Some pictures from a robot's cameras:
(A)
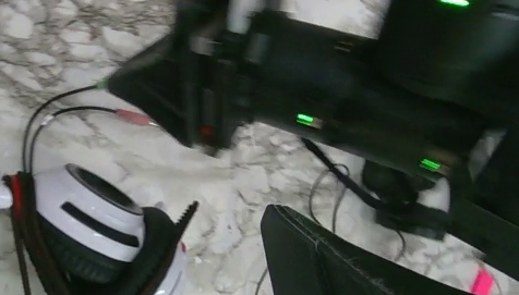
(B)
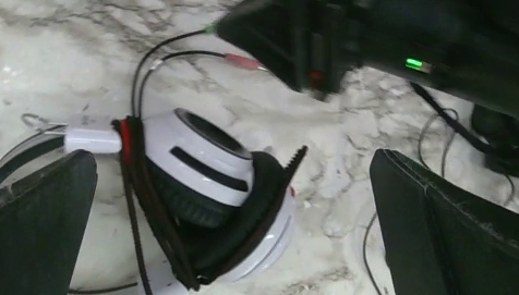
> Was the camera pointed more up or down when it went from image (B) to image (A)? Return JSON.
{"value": "up"}
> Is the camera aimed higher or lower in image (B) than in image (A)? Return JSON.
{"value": "lower"}
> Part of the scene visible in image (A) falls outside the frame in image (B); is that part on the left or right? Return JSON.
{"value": "right"}
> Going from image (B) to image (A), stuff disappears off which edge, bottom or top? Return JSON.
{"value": "bottom"}
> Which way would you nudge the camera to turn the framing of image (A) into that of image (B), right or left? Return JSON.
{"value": "left"}
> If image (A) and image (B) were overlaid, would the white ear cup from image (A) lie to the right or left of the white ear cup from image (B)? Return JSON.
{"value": "left"}
